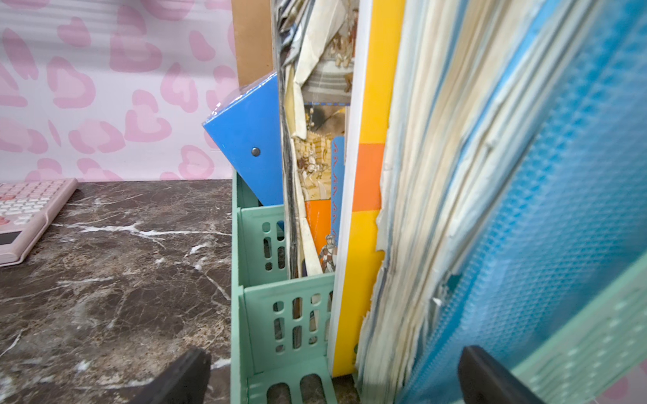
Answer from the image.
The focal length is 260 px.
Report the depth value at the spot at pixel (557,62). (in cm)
6.6 centimeters
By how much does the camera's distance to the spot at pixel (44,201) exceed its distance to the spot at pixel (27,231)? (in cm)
4.5 centimeters
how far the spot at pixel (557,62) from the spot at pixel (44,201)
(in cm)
48.9 centimeters
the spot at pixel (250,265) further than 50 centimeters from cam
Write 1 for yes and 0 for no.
0
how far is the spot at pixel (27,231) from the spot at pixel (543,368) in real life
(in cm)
45.7 centimeters
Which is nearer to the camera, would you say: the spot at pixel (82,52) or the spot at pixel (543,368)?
the spot at pixel (543,368)
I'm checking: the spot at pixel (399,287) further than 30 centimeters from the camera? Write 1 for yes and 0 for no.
0
